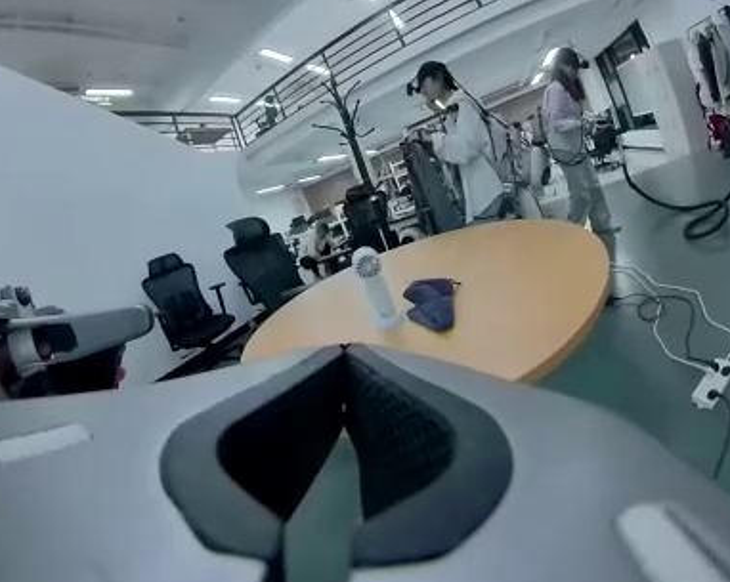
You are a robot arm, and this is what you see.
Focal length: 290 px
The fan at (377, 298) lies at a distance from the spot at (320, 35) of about 20.6 feet.
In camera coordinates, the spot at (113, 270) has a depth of 6.1 feet.
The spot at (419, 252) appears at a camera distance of 3.6 feet.
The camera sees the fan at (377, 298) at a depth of 2.0 feet.
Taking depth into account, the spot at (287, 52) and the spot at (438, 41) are 12.6 feet apart.
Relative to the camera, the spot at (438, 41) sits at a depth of 8.1 feet.
